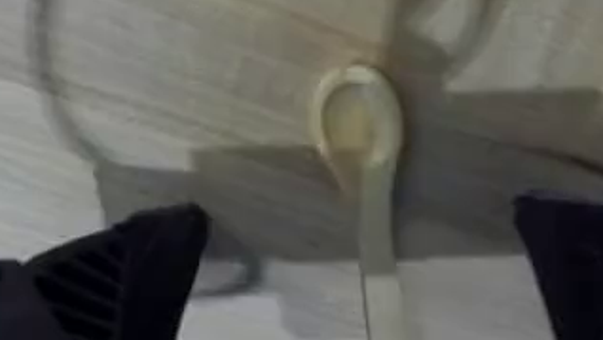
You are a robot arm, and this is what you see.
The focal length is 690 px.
the spot at 401,207 camera depth (centimeters):
20
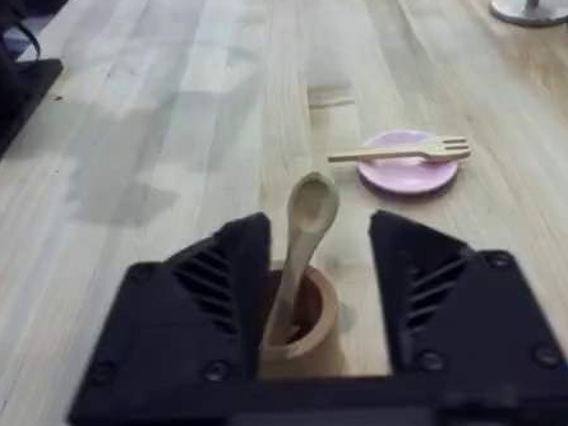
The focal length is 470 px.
the spot at 93,406 camera depth (centimeters):
11
